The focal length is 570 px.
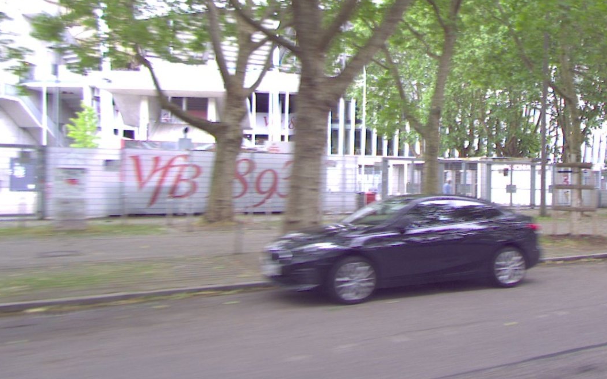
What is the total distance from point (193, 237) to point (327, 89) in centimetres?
506

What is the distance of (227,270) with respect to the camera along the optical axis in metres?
9.69

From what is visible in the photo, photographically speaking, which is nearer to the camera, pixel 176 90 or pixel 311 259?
pixel 311 259

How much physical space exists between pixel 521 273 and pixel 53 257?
329 inches

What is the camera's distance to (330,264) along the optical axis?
743 centimetres

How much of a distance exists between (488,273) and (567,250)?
15.3 ft

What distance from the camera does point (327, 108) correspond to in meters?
11.4

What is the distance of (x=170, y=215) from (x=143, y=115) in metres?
46.5

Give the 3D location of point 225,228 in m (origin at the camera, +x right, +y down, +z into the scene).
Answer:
(-2.07, 1.02, 15.80)

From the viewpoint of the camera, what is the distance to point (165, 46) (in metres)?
18.3

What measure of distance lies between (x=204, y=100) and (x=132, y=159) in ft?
156

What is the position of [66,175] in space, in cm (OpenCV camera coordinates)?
(-617, -37, 1610)

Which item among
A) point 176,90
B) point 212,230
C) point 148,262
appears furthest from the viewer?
point 176,90

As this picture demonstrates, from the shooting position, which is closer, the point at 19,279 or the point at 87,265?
the point at 19,279

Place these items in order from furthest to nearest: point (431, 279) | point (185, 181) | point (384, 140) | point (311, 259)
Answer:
point (384, 140) > point (185, 181) > point (431, 279) > point (311, 259)

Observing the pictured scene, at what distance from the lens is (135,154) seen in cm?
2285

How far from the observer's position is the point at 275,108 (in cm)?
7179

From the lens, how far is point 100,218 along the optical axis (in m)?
18.5

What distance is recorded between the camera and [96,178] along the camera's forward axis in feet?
73.4

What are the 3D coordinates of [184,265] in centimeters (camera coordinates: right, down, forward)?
(-201, 125, 1024)

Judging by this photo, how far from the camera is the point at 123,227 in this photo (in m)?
16.0

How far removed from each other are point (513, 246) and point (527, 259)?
31cm

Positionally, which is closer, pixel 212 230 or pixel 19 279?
pixel 19 279
